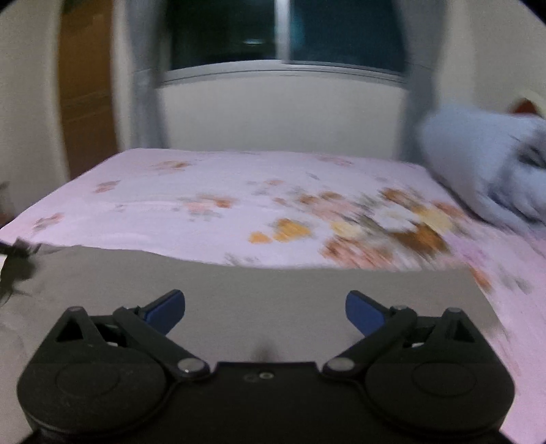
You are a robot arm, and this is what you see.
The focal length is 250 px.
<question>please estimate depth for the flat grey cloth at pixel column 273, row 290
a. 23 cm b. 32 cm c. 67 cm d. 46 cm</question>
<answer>b. 32 cm</answer>
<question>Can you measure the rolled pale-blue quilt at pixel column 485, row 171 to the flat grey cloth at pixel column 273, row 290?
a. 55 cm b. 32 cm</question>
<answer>a. 55 cm</answer>
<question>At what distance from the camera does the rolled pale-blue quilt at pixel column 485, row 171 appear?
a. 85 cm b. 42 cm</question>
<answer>b. 42 cm</answer>
